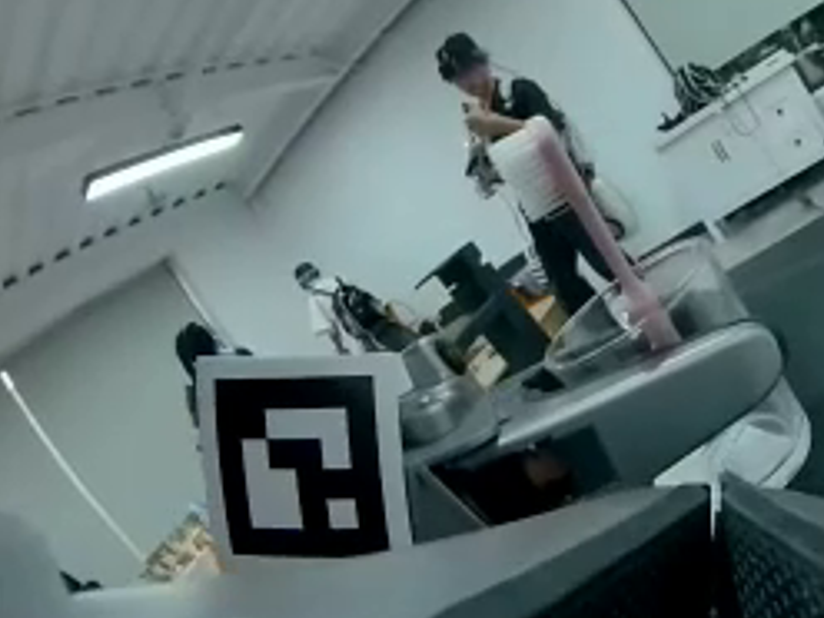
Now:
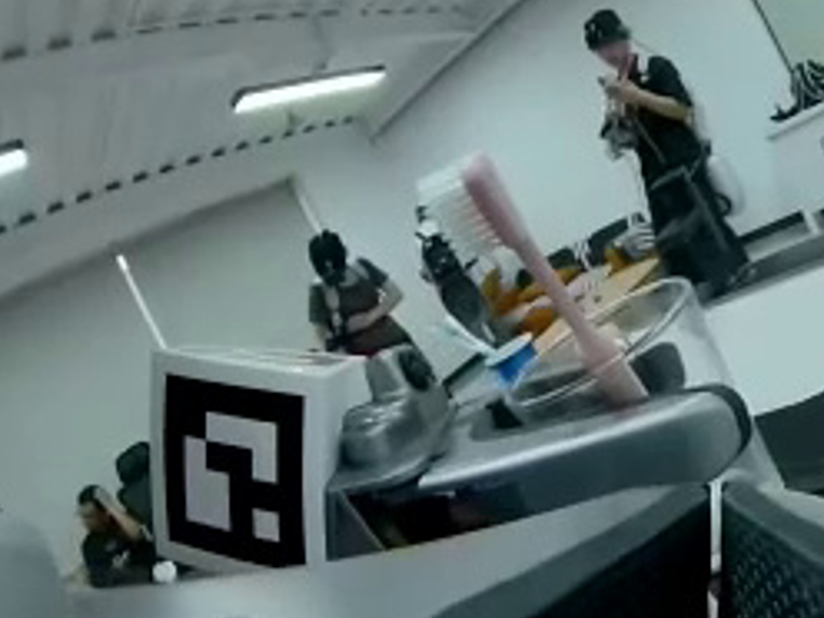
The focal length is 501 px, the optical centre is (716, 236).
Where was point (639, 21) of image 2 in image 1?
[500, 43]
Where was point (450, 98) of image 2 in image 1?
[321, 148]
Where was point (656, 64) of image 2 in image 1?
[519, 88]
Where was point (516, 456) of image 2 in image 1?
moved
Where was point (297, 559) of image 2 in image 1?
on the gripper
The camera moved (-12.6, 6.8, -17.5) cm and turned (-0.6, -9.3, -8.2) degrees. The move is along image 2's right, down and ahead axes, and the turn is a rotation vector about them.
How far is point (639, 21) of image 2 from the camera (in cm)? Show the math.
In image 1: (500, 43)
Lens distortion: too large to triangulate
Estimated depth ≈ 372.1 cm
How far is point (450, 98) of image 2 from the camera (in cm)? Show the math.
In image 1: (321, 148)
Lens distortion: too large to triangulate
Estimated depth ≈ 428.3 cm
